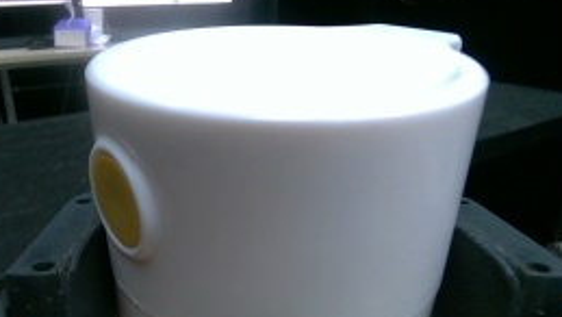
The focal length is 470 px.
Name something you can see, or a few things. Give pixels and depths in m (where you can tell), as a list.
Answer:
- white-lidded glass jar (281,226)
- yellow button (118,200): 0.057 m

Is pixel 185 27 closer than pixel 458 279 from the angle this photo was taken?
No

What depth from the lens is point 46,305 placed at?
62 mm

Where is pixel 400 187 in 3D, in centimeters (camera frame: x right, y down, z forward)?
(1.3, 0.3, 5.3)

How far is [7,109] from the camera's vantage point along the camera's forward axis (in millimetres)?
1581

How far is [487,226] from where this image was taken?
0.083 meters

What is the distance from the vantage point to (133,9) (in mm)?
1814

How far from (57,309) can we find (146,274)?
0.016 metres

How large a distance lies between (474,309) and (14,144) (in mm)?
271

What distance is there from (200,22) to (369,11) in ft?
2.272

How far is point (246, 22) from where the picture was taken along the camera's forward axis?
2.010 meters

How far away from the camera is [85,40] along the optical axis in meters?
1.417

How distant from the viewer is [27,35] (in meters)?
1.659

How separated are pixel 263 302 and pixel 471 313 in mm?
41

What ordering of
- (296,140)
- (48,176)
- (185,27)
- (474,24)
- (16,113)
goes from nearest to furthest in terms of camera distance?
1. (296,140)
2. (48,176)
3. (474,24)
4. (16,113)
5. (185,27)

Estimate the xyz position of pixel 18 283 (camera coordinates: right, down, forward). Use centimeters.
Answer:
(-3.7, 1.8, 6.2)

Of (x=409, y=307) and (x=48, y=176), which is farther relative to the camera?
(x=48, y=176)

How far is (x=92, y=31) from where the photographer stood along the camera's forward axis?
147.3cm
